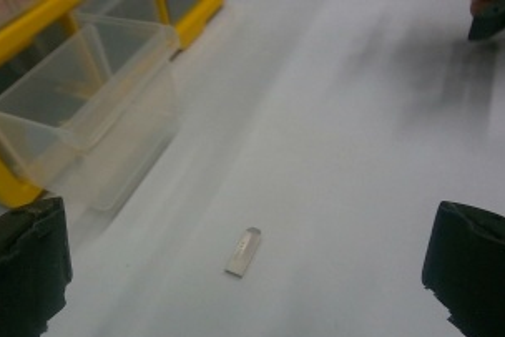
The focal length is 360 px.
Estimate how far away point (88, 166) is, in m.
0.221
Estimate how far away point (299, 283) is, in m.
0.231
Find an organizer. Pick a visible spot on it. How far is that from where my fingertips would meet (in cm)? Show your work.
Where the fingertips would meet: pixel (243, 223), depth ≈ 11.4 cm
Organizer: pixel (77, 126), depth ≈ 19.6 cm
Forward = object depth - fingertip depth = 19.6 - 11.4 = 8.2 cm
Right of the fingertips ≈ -8.3 cm
Down from the fingertips ≈ -4.7 cm
Distance = sqrt(forward^2 + right^2 + down^2) = sqrt(8.2^2 + (-8.3)^2 + (-4.7)^2) = 12.6 cm
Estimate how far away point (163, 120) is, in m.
0.297
